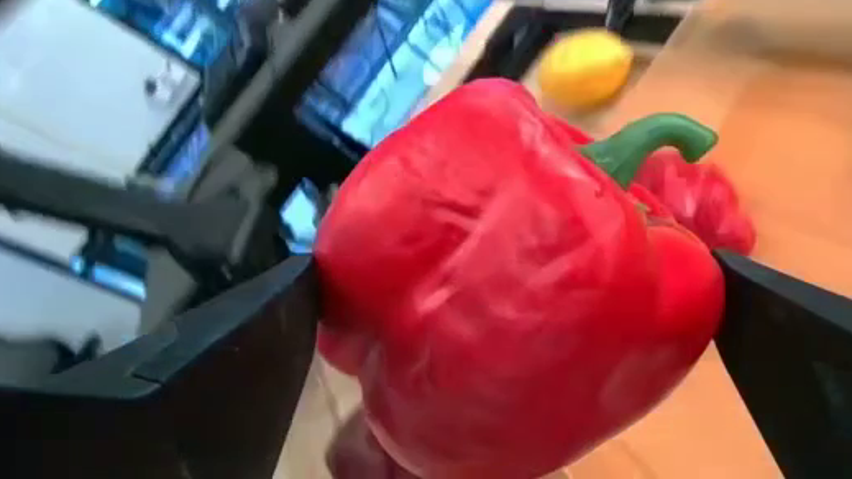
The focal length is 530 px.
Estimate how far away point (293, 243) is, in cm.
53.5
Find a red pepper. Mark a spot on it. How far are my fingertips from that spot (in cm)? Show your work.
Where the fingertips would meet: at (526, 277), depth ≈ 10.9 cm
Red pepper: at (511, 305), depth ≈ 8.5 cm
Forward = object depth - fingertip depth = 8.5 - 10.9 = -2.4 cm
Right of the fingertips ≈ -0.5 cm
Down from the fingertips ≈ 0.1 cm
Distance = sqrt(forward^2 + right^2 + down^2) = sqrt((-2.4)^2 + (-0.5)^2 + 0.1^2) = 2.5 cm
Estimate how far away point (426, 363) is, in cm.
9.0
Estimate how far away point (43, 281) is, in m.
2.725
